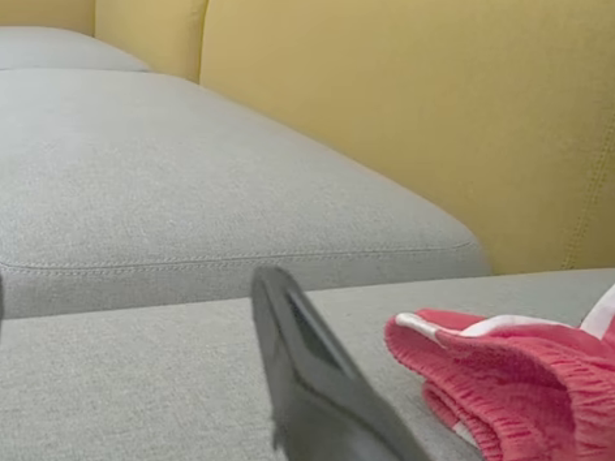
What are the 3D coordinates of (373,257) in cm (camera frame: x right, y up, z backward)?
(6.0, -2.6, -65.8)

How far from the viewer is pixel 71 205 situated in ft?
1.930

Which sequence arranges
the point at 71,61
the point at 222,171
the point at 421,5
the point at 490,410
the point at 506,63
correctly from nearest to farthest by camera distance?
the point at 490,410, the point at 222,171, the point at 506,63, the point at 421,5, the point at 71,61

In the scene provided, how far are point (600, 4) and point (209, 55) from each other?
1000 mm

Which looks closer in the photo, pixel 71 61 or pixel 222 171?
pixel 222 171

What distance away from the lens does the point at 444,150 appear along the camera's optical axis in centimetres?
88.7

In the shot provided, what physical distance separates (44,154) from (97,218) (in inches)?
8.10

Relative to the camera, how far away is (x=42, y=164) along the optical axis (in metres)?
0.686

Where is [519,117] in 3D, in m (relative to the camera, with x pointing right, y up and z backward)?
(0.225, 0.125, -0.795)

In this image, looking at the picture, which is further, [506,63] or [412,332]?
[506,63]

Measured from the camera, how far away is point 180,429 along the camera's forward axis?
0.896ft

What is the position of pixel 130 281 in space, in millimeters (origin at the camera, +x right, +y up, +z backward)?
(-150, -45, -539)

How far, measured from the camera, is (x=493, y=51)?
825mm

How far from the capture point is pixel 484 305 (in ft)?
1.562

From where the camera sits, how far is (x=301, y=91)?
1185 mm

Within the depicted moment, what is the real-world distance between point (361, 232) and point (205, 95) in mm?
689

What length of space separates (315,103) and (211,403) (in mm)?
902

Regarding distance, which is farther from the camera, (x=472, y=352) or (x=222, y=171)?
(x=222, y=171)

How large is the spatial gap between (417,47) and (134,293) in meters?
0.575

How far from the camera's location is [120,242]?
55.4 centimetres

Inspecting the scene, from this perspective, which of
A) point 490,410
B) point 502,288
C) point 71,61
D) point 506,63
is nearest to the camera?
point 490,410

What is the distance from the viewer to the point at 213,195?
2.153 ft

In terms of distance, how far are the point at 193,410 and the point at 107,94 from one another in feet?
3.073
